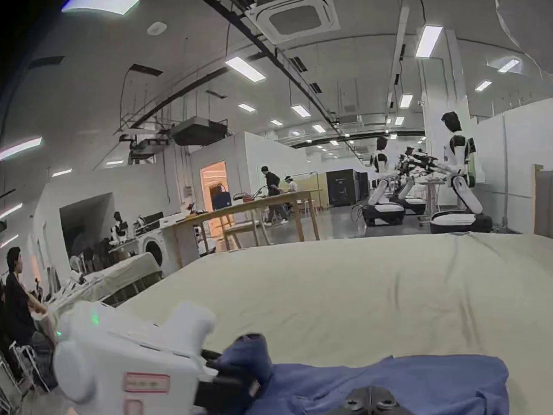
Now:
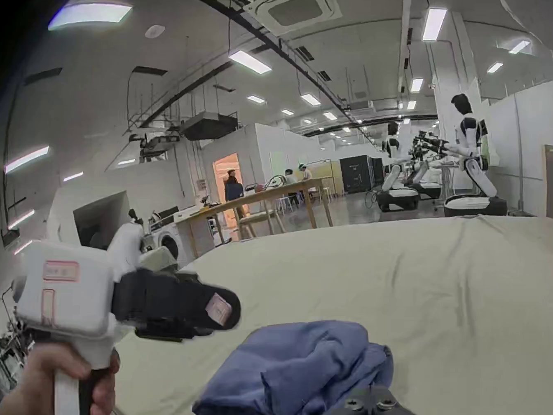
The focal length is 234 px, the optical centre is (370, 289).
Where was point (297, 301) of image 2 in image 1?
[298, 316]
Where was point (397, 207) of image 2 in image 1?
[382, 222]
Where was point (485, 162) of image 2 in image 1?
[472, 180]
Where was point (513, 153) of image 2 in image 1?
[499, 171]
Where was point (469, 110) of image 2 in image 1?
[458, 128]
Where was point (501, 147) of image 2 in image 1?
[487, 164]
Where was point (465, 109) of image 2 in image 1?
[455, 127]
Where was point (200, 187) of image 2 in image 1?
[186, 193]
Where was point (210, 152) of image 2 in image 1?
[198, 158]
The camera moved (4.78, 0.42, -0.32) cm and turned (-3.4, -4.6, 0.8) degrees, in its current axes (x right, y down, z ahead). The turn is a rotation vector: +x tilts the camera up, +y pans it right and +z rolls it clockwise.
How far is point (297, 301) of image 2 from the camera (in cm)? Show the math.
Match in image 1: (298, 316)
Lens distortion: small
Corrected for the turn = (298, 316) rotated by (3.4, 4.6, -0.8) degrees = (319, 302)
Shift in x = 319 - 297 = 22 px
Pixels from centre = 319 - 370 = -51 px
Depth = (focal length * move right - pixels from centre * move ahead) / shift = (234 * 4.78 - (-51) * (-0.32)) / 22 = (1118.52 - 16.32) / 22 = 1102.2 / 22 = 50.1 cm
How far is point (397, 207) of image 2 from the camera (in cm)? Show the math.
Match in image 1: (382, 222)
Lens distortion: small
Corrected for the turn = (382, 222) rotated by (3.4, 4.6, -0.8) degrees = (400, 206)
Shift in x = 400 - 397 = 3 px, too small to triangulate
Estimated depth ~ 372.5 cm
